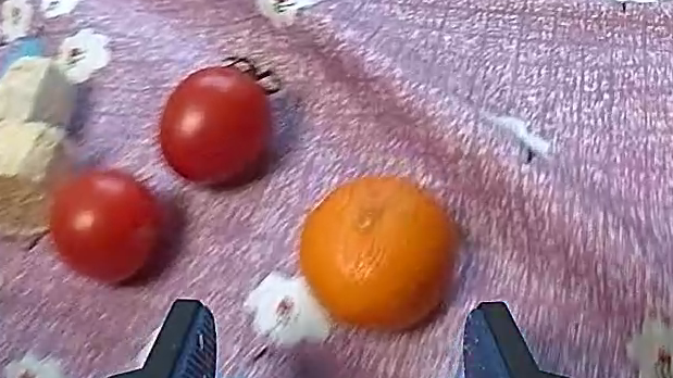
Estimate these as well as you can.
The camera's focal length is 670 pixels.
Find the true width of the orange at [374, 248]. Use centimeters. Reply in plain English. Answer: It's about 3 cm across.
Camera-to-orange at [374, 248] range in centimeters? Reply in plain English. Answer: It's about 13 cm away.
